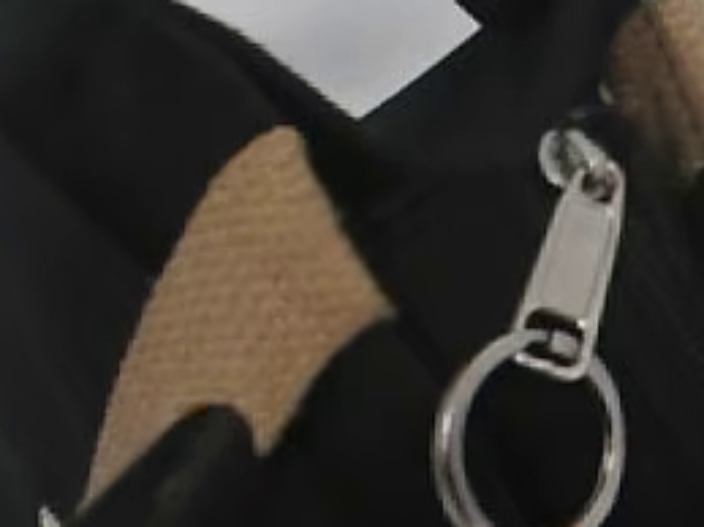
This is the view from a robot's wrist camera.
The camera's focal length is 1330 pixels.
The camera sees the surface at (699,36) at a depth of 179 mm.
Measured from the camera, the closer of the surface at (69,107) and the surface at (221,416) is the surface at (221,416).
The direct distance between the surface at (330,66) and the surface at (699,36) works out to 214 mm.
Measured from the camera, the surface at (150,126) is 152 mm away.
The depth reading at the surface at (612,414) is 142 mm.
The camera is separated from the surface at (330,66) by 385 mm.
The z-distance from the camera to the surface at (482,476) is 140 mm.
